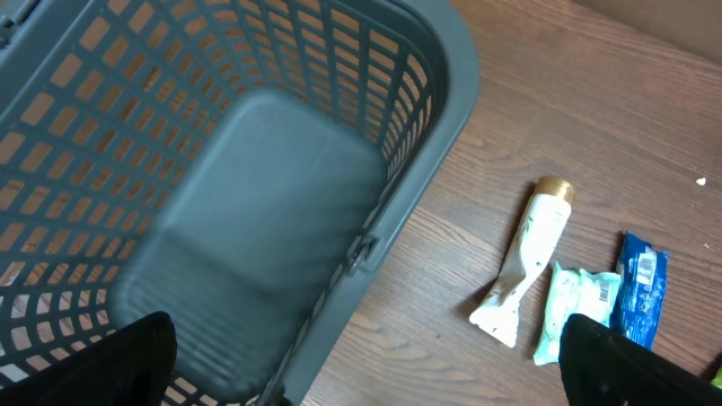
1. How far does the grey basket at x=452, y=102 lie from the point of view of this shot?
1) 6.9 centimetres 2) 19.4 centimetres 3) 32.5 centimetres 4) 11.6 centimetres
2
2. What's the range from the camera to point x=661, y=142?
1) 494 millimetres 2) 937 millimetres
1
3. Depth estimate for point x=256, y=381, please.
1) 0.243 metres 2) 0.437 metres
2
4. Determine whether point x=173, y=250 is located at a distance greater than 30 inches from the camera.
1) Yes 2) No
2
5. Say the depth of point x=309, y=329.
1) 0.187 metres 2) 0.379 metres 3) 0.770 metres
1
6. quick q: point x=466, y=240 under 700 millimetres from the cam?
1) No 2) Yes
2
